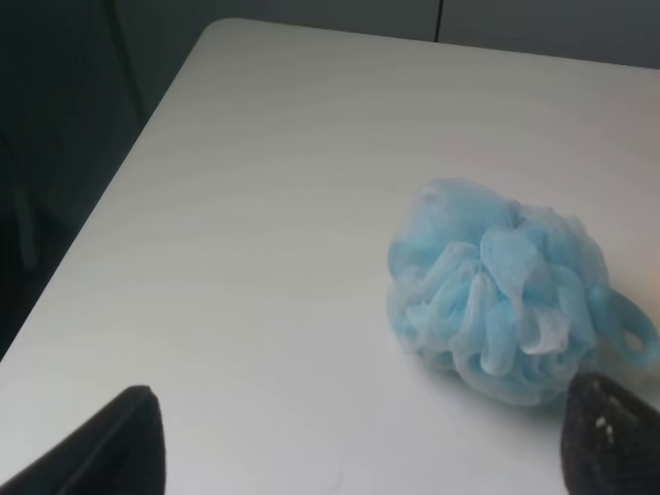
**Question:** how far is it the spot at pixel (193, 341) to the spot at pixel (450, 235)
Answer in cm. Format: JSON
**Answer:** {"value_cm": 18.7}

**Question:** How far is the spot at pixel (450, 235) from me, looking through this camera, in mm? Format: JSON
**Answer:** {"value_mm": 354}

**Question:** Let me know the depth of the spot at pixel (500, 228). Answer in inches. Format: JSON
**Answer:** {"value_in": 13.6}

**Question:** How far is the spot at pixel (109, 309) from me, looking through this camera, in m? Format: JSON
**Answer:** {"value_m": 0.436}

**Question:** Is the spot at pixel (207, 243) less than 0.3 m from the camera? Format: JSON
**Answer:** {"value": false}

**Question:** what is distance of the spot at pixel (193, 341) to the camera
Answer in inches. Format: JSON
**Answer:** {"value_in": 16.6}

